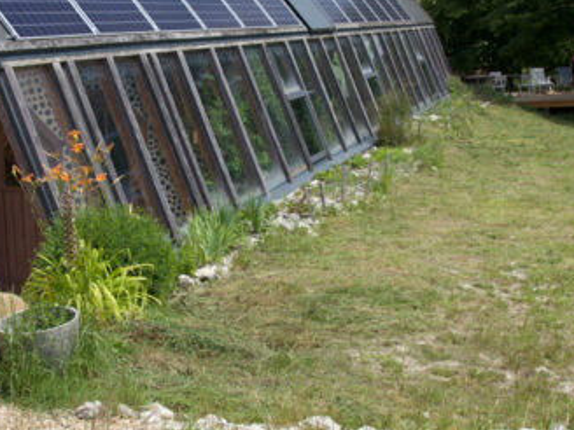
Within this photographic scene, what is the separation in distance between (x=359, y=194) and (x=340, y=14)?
7.24m

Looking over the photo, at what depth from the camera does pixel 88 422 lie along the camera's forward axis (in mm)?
4460

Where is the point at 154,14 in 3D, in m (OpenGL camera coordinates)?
(-1.56, 2.36, -9.36)

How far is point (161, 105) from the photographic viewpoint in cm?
846

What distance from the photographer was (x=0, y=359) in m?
5.06

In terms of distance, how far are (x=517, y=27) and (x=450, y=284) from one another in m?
20.8

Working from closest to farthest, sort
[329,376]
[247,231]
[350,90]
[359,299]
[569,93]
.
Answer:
[329,376] → [359,299] → [247,231] → [350,90] → [569,93]

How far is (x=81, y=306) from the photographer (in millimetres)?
5839

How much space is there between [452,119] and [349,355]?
13687 millimetres

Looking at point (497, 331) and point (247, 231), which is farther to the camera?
point (247, 231)

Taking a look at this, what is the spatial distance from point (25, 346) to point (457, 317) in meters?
3.46

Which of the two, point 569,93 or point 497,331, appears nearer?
point 497,331

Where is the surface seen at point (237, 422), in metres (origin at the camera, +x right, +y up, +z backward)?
(-0.29, -1.16, -4.63)

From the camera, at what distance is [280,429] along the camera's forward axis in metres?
4.50

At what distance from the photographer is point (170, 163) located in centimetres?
847

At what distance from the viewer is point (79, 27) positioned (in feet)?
25.3

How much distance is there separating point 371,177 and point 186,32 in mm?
3860

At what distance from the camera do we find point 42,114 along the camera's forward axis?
272 inches

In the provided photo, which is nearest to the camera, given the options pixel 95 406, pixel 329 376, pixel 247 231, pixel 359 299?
pixel 95 406

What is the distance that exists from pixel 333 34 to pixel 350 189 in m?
5.05

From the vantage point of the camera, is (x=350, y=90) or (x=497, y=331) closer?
(x=497, y=331)

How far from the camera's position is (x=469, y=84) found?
29.1 m

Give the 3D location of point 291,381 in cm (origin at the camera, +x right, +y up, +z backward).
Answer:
(2, -107, -534)
